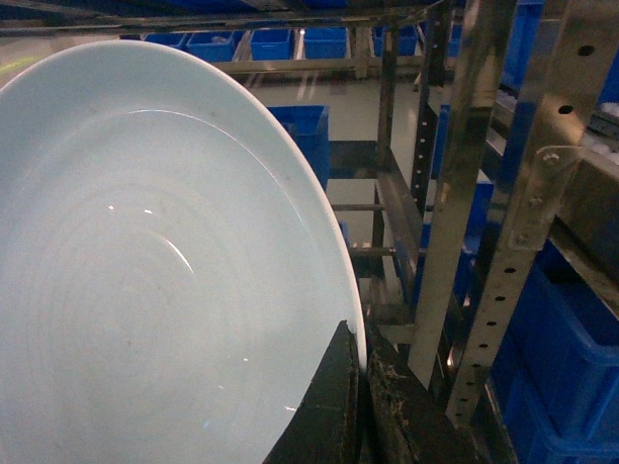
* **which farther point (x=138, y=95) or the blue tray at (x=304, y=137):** the blue tray at (x=304, y=137)
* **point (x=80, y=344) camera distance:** 13.9 centimetres
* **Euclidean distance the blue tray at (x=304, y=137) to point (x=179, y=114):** 71.0 centimetres
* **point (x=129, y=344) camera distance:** 13.1 centimetres
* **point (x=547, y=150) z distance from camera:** 38.1 centimetres
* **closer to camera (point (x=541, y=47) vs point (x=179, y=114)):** point (x=179, y=114)
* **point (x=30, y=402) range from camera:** 14.0 centimetres
